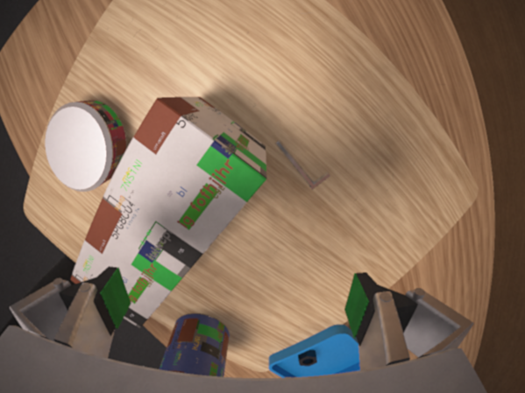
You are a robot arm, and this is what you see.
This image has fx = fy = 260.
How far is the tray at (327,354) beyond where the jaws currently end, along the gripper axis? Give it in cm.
13.9 centimetres.

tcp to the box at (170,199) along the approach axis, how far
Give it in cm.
4.9 centimetres.

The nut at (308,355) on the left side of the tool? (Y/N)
N.

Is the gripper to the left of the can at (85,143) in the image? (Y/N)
N.

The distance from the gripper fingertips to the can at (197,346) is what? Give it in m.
0.201 metres.

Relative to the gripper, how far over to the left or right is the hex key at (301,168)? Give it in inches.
Right: 1.9 inches.

